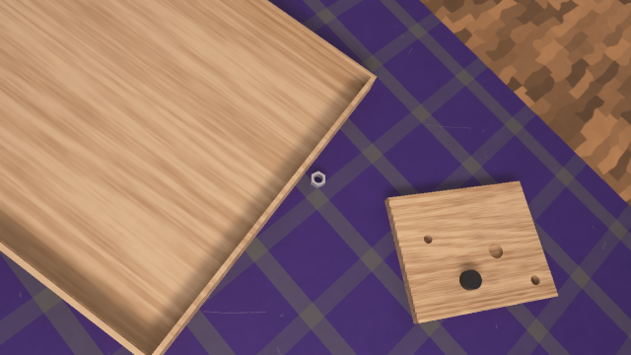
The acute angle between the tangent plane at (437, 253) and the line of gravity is 90 deg.
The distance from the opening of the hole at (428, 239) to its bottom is 0.5 cm.
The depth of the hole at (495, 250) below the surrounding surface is 0.4 cm.
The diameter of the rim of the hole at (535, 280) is 0.7 cm.
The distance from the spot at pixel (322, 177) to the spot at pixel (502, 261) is 13.7 cm.
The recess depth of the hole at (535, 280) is 0.6 cm.
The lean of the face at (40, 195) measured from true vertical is 90 deg.
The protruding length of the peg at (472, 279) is 0.6 cm.
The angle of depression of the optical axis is 67 deg.
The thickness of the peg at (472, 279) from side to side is 1.3 cm.
